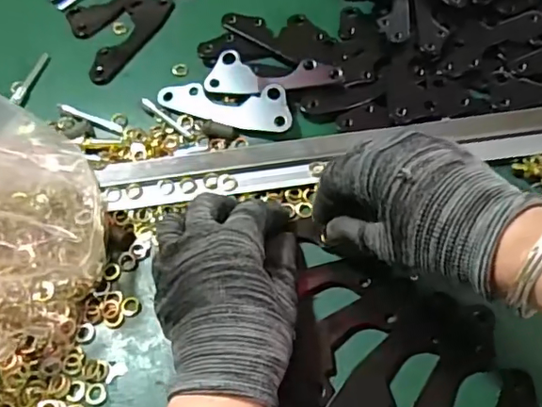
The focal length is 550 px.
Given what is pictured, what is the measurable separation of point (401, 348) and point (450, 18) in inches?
11.64

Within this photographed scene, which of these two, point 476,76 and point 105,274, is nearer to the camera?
point 105,274

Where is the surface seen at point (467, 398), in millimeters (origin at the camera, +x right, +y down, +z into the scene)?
(114, 112, 320)

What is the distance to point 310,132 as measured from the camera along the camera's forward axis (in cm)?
42.5

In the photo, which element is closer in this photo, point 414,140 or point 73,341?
point 414,140

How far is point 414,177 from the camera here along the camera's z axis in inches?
10.91

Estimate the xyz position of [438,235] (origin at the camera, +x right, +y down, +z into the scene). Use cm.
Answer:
(8.2, 1.5, 26.9)

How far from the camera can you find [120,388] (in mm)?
337

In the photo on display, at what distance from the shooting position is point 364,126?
422 millimetres

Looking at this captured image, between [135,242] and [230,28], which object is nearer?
[135,242]

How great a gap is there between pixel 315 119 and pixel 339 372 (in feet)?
0.63

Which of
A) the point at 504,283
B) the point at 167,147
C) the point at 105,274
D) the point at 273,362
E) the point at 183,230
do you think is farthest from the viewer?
the point at 167,147

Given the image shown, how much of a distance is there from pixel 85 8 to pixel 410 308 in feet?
1.29

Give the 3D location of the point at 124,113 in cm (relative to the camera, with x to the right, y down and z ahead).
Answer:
(-11.8, -7.3, 44.6)

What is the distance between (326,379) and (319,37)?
290mm

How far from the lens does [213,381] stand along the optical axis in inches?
10.85

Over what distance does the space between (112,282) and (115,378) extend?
6.5 centimetres

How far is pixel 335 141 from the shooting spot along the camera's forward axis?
41.2 centimetres

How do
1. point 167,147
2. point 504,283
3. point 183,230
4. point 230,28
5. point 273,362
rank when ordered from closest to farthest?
point 504,283
point 273,362
point 183,230
point 167,147
point 230,28

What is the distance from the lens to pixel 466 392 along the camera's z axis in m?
0.32

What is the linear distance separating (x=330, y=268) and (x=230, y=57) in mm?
197

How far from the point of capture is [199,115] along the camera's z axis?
1.434ft

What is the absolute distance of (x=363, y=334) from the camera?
13.61 inches
